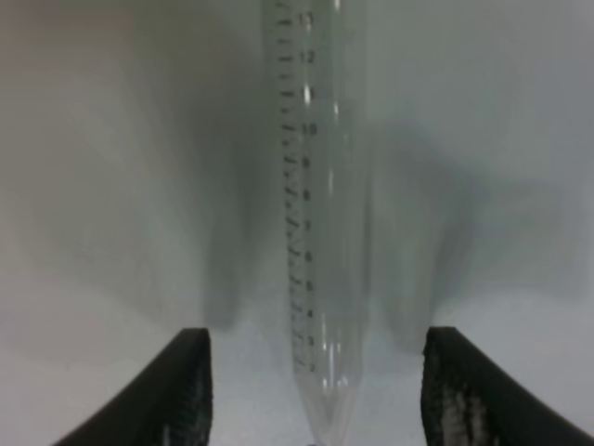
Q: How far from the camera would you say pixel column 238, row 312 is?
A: 138 mm.
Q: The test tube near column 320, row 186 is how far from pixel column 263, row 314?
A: 35 mm.
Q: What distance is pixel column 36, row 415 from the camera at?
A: 147 mm.
